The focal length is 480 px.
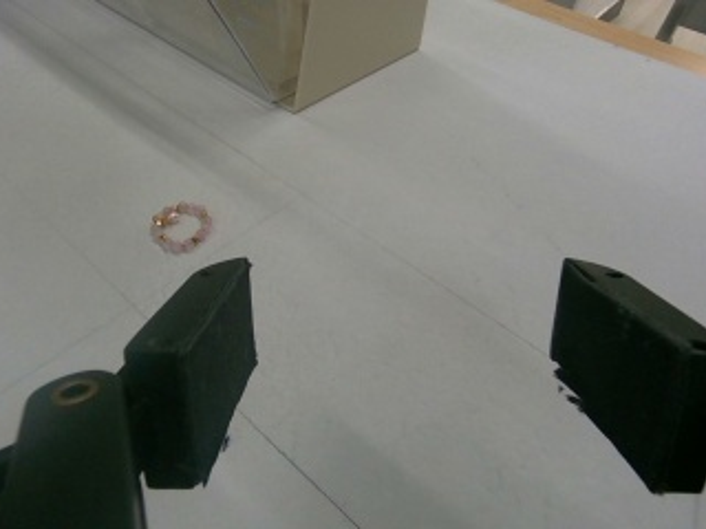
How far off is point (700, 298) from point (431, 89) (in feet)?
0.634

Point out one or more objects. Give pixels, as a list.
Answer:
- small bead ring (182,228)

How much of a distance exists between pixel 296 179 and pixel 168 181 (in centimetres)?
6.2

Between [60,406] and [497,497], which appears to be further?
[497,497]

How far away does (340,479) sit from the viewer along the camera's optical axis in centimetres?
15.1

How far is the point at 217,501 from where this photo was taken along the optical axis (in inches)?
5.67

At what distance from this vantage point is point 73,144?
0.249 metres

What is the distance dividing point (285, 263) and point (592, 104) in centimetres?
23.8

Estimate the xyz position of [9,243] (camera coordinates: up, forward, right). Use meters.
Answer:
(0.009, 0.204, -0.145)

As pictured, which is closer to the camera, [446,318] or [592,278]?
[592,278]

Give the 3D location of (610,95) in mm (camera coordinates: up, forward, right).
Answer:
(114, 319, 174)

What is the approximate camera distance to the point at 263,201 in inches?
9.06

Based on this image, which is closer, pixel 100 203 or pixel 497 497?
pixel 497 497

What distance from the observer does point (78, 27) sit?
335 millimetres

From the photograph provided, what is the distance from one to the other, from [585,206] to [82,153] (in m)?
0.259

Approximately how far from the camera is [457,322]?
19.2 centimetres

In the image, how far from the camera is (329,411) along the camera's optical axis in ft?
0.541

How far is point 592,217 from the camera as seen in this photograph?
0.784 feet
